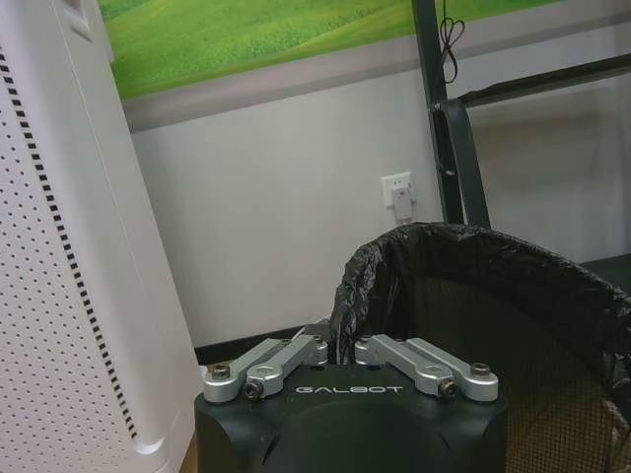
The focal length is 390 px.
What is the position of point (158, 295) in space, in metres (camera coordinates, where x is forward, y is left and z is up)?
(0.737, 0.304, -0.100)

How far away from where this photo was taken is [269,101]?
3.304 ft

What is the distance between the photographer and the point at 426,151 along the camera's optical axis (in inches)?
41.29

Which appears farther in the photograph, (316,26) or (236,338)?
(236,338)

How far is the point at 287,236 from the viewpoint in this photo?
108.5cm

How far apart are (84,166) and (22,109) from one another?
0.100 meters

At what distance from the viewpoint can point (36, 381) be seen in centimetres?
56.6

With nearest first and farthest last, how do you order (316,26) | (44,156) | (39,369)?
(44,156), (39,369), (316,26)

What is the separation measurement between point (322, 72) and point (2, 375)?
0.904 metres

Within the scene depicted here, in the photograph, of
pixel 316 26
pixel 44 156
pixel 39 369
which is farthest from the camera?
pixel 316 26

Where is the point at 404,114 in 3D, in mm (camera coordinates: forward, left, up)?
(1027, -232, 341)

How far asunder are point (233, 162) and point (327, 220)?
0.300 meters

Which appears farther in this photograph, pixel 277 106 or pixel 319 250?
pixel 319 250

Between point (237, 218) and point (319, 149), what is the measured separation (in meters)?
0.294

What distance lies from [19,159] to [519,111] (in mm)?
1100

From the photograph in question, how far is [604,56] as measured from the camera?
1.005 metres

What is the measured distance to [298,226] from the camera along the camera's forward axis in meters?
1.081

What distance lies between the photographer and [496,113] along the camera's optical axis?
1.033m

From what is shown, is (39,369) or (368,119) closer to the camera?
(39,369)

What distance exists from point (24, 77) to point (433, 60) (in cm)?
77.4

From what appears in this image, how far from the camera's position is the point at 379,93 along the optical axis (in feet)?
3.321

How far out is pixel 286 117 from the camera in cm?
101.8

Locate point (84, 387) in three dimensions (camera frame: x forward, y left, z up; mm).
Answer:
(572, 347, -216)
